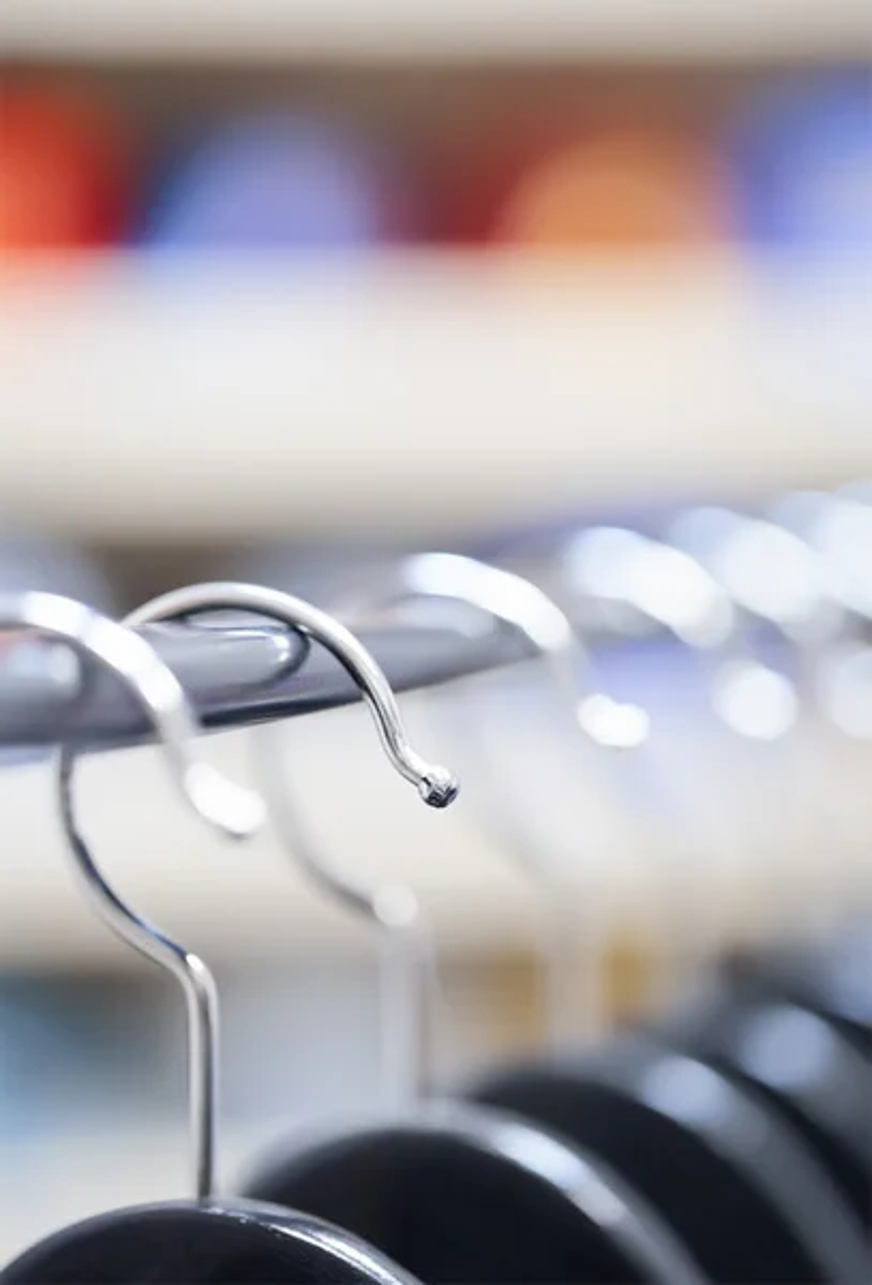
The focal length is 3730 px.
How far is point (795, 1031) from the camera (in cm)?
72.8
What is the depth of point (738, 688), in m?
0.690
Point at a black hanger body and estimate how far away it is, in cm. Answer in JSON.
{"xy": [480, 1202], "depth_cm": 55.4}
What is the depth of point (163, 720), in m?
0.457
